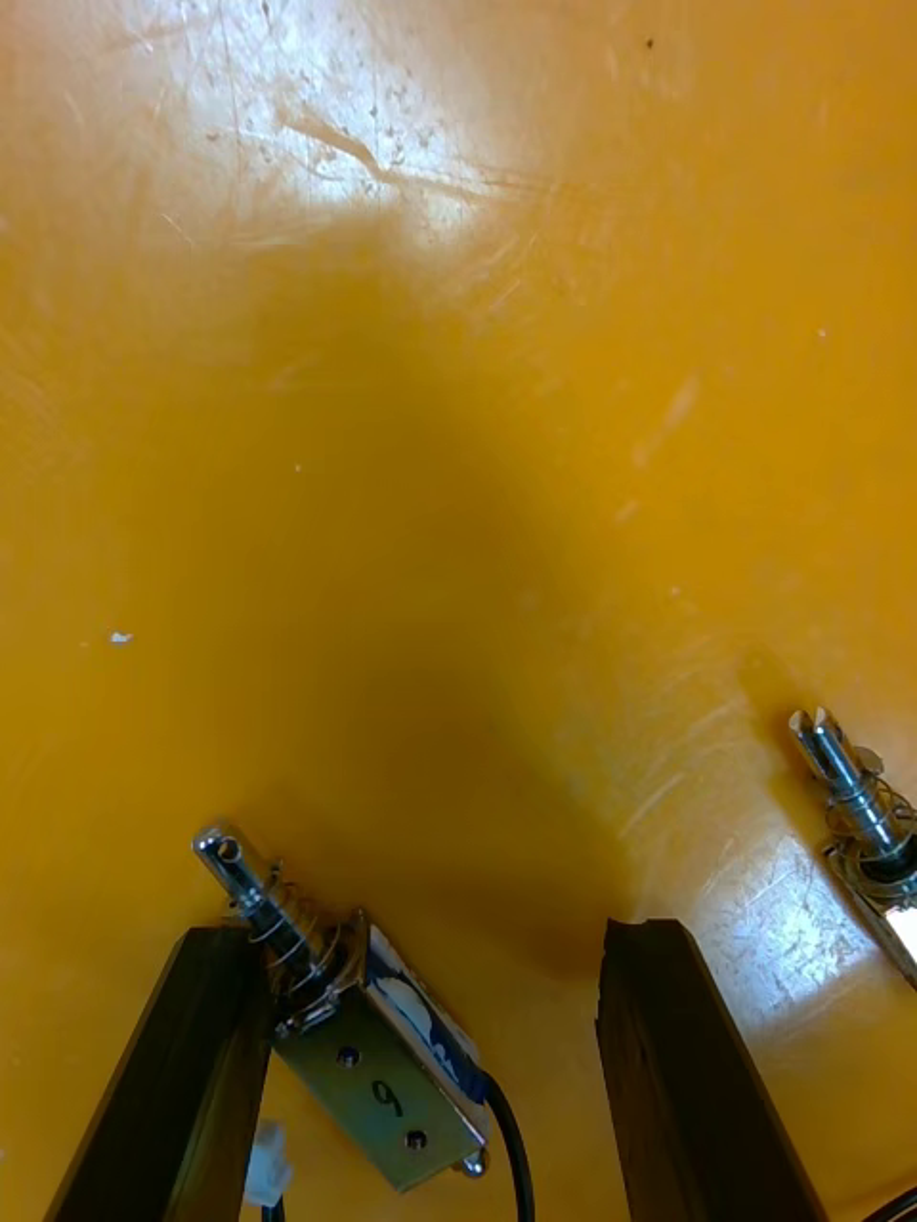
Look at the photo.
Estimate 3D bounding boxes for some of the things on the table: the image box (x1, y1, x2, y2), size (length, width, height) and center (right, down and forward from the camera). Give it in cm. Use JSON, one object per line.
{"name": "metal solenoid", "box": [193, 823, 489, 1190], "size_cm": [5.0, 1.6, 1.9], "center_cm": [-1.4, 4.8, 9.4]}

